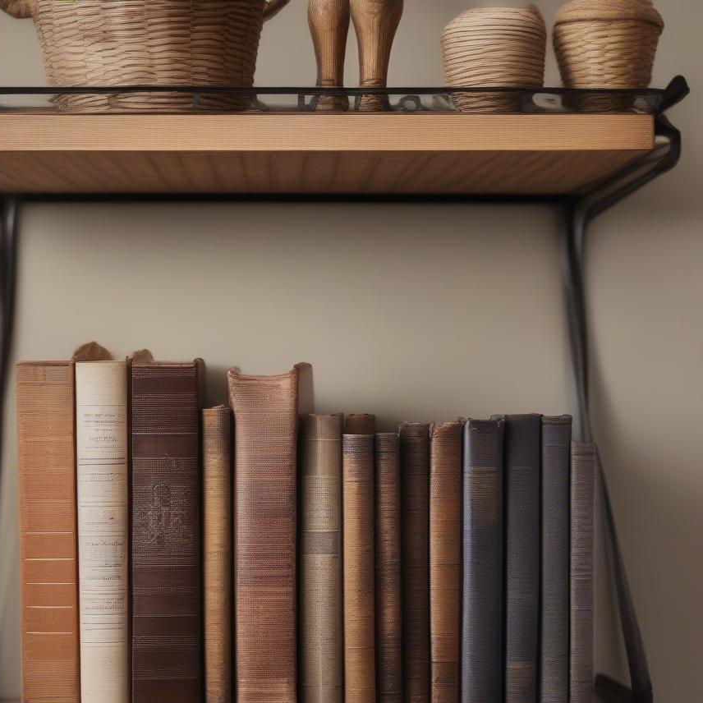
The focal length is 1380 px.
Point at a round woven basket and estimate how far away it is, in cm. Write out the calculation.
Pixel: (493, 56)
Endpoints: (453, 98), (539, 12)
Size in pixels = √((539 - 453)² + (98 - 12)²) = 122 px
Actual size ≈ 8.3 cm
Distance = focal length × actual size / size in pixels = 1380 × 8.3 / 122 = 93.9 cm
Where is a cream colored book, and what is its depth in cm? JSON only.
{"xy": [103, 537], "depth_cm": 95.6}
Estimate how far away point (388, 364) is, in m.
1.13
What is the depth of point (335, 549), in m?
0.96
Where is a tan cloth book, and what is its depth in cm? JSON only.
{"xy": [47, 539], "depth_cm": 95.7}
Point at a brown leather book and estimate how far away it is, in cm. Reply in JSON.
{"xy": [166, 541], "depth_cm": 95.4}
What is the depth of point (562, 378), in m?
1.13
